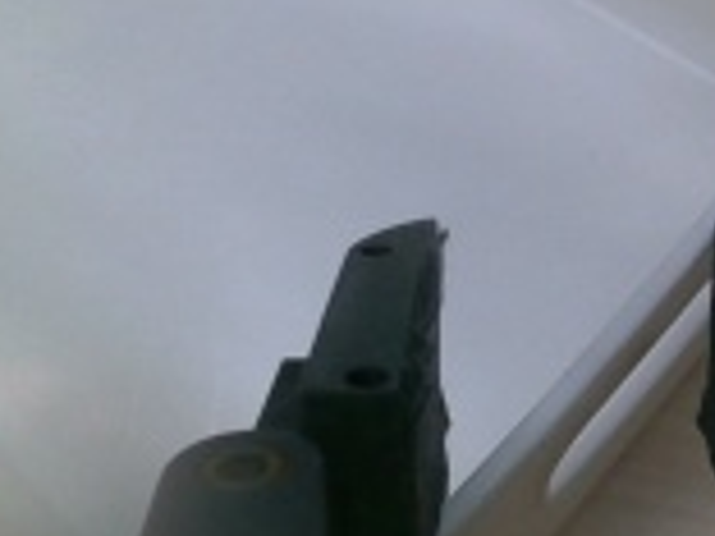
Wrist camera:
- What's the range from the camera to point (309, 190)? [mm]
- 227 millimetres
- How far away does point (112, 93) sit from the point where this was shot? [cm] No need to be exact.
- 25 centimetres
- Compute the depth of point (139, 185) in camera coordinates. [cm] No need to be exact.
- 23 centimetres
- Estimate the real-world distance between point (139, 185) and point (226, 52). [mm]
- 42 millimetres
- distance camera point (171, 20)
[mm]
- 259 millimetres
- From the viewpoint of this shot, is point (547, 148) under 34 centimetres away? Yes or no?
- yes
